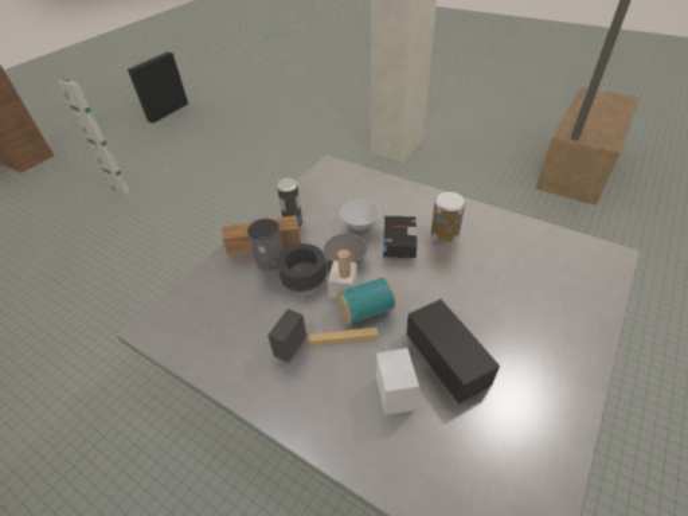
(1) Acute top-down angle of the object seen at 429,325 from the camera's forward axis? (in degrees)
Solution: 24
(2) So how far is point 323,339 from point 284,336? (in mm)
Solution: 98
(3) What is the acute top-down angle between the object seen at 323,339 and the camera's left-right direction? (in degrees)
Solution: 5
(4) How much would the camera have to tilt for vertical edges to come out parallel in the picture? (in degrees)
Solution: 45
